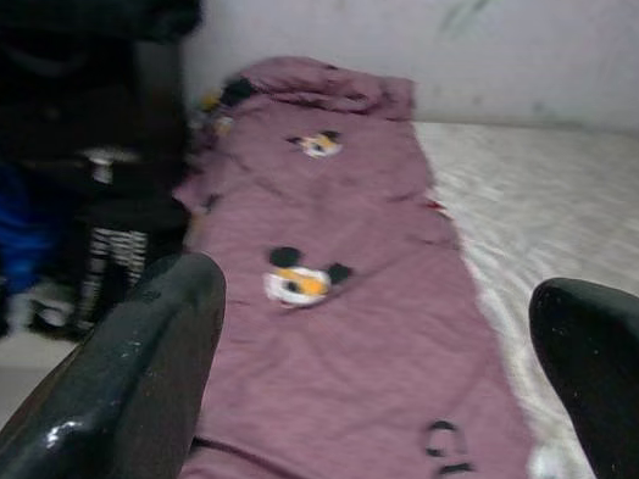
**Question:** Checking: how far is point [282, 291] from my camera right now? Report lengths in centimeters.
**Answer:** 71.5

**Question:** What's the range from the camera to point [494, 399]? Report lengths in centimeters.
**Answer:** 54.3

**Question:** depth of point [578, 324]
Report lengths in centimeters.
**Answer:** 8.2

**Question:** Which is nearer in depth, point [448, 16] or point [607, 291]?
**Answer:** point [607, 291]

